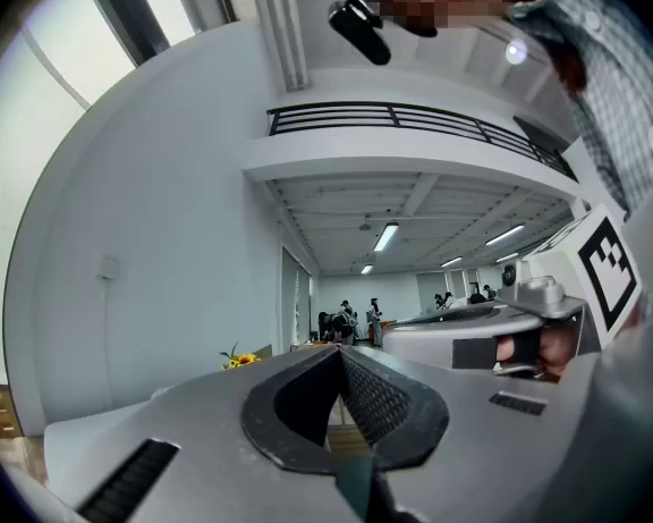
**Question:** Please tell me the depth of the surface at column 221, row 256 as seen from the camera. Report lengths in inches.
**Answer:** I'd estimate 45.5 in.

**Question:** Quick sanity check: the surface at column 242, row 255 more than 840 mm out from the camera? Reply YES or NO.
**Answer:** YES

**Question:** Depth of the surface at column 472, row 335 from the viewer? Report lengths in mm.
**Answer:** The camera is 73 mm from the surface at column 472, row 335.

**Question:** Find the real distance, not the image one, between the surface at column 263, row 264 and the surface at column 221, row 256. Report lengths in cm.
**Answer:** It comes to 75.1 cm.

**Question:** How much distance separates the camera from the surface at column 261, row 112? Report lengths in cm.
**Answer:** Somewhere near 174.2 cm.

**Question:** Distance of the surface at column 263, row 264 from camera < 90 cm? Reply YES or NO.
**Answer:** NO

